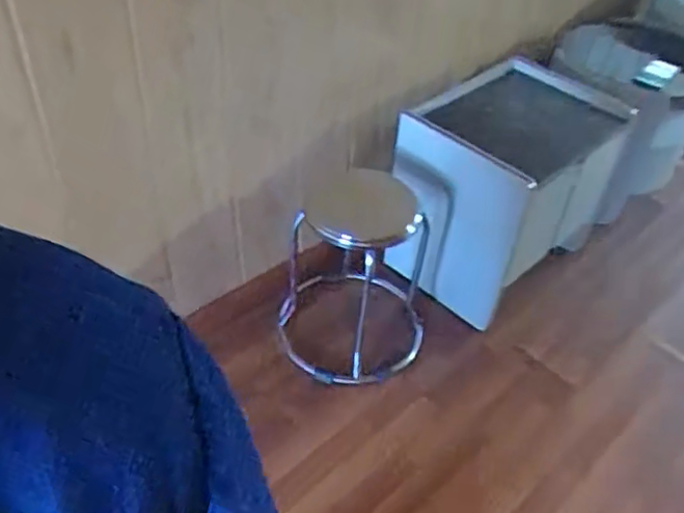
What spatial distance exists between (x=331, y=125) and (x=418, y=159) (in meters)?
0.258

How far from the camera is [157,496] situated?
0.560ft

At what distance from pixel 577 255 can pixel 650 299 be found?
0.741 feet

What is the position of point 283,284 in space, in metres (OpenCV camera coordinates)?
(-0.149, 0.070, 1.703)

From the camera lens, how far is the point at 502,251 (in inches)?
64.83

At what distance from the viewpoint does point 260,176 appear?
1537mm

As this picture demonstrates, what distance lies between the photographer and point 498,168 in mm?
1503

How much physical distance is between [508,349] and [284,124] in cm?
80.1

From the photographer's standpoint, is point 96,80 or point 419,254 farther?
point 419,254

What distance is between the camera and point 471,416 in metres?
1.554

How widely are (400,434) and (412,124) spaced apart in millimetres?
708

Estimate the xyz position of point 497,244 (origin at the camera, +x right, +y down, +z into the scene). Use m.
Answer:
(0.385, -0.030, 1.643)

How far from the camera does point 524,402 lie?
156.9cm

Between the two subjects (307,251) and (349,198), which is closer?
(349,198)

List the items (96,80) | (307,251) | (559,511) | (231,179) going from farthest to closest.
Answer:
(307,251) > (231,179) > (559,511) > (96,80)

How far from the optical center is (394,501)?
142.3cm

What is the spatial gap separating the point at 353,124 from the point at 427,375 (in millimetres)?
650

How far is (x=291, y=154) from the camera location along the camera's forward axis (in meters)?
1.464

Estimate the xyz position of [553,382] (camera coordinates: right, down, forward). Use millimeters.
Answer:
(515, 307, 1617)

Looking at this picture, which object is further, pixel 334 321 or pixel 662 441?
pixel 334 321

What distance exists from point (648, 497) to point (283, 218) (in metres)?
1.005

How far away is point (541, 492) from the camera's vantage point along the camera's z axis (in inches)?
54.85

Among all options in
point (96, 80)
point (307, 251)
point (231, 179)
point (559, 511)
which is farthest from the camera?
point (307, 251)
